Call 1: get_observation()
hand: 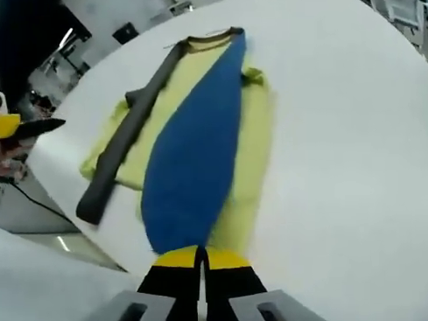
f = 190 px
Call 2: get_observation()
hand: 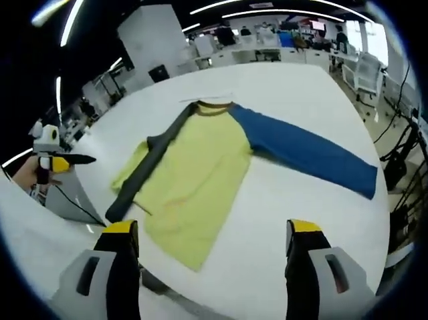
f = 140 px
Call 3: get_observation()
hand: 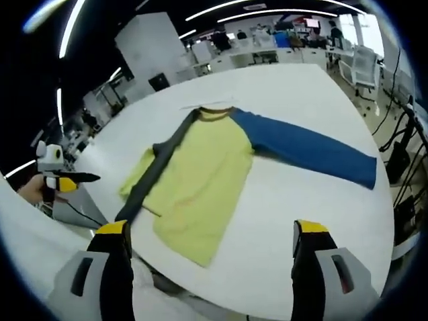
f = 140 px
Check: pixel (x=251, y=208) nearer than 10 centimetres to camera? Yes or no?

No

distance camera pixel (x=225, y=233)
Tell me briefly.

Its depth is about 21 centimetres.

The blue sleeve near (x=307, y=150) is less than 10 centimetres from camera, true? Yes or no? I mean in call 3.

No

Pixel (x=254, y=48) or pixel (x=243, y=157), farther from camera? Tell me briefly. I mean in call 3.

I think pixel (x=254, y=48).

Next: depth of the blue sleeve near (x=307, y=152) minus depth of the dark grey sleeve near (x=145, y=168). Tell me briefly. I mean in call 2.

About -9 centimetres.

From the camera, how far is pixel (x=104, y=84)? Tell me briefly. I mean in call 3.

Looks like 309 centimetres.

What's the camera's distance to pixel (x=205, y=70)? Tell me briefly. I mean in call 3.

297 centimetres from the camera.

